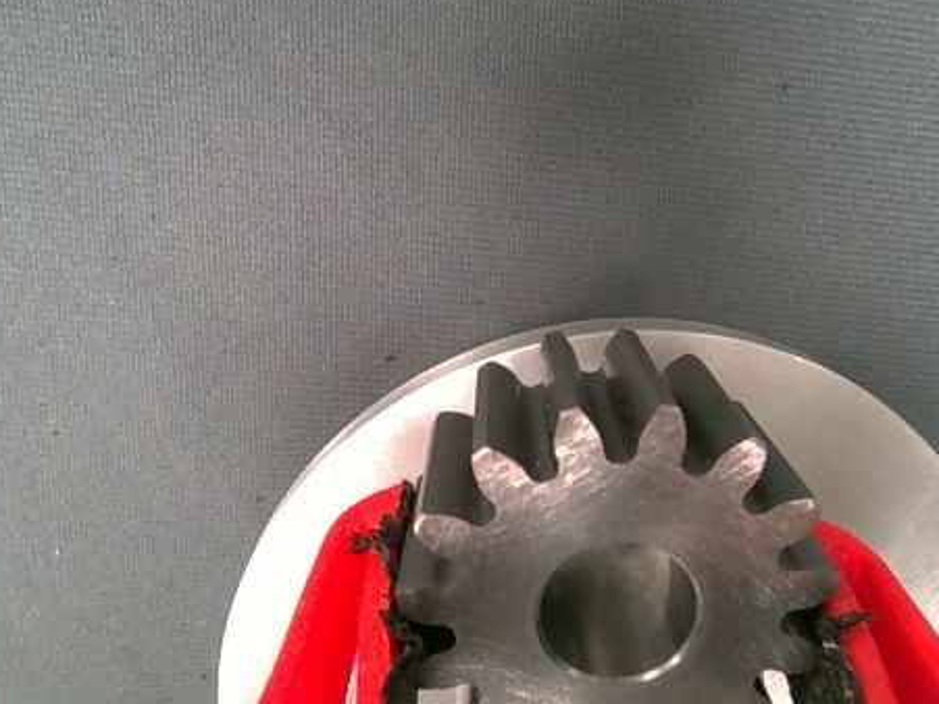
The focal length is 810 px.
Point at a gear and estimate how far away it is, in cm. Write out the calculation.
Location: (615, 555)
Opposite edges: (439, 687), (767, 441)
Size in the image = √((767 - 439)² + (687 - 441)²) = 410 px
Real size ≈ 3.9 cm
Distance from the camera = focal length · real size / size in the image = 810 · 3.9 / 410 = 7.7 cm
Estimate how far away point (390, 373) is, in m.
0.127
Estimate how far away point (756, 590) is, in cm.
7.6
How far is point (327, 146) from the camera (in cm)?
11.7
